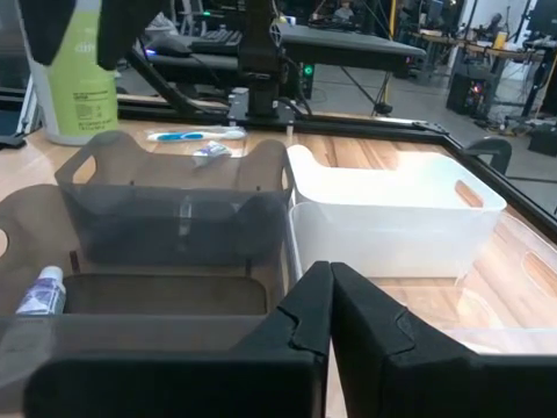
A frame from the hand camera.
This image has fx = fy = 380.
| front-most of pixel x=193, y=238, pixel x=45, y=60 | pixel x=45, y=60 |
| estimated depth of pixel x=279, y=193 | 31.4 centimetres |
| measured depth of pixel x=230, y=223 | 32.1 centimetres |
| estimated 3D distance, pixel x=106, y=33 to pixel x=279, y=193 | 16.2 centimetres |
| spatial distance pixel x=439, y=310 to pixel x=193, y=238 | 22.5 centimetres |
| camera range to pixel x=106, y=33 | 22.4 centimetres |
